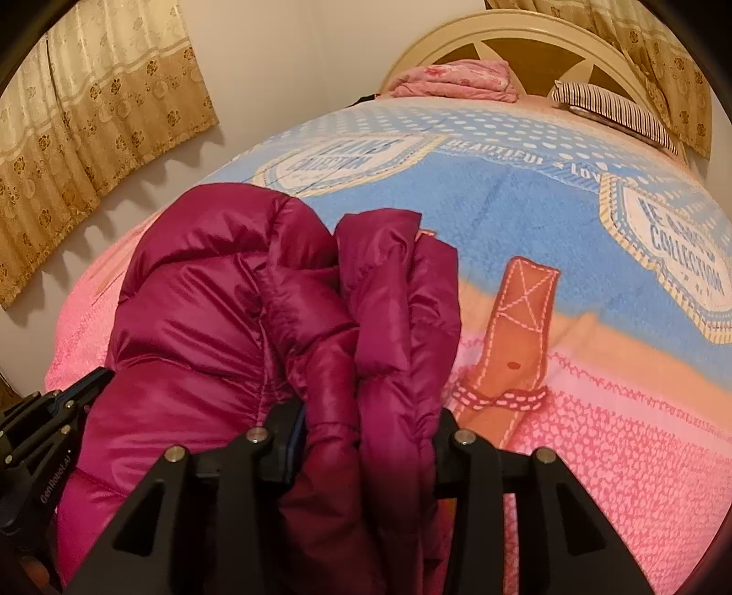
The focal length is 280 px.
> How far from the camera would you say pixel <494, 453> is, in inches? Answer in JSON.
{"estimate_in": 2.5}
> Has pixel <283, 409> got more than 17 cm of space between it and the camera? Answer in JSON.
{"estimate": false}
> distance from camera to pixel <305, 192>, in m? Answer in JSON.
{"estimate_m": 0.350}
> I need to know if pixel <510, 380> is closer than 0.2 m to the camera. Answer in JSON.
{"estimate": true}
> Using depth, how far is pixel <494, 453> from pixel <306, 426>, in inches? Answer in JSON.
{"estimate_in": 2.3}
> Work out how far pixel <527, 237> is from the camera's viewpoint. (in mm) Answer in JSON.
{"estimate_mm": 212}
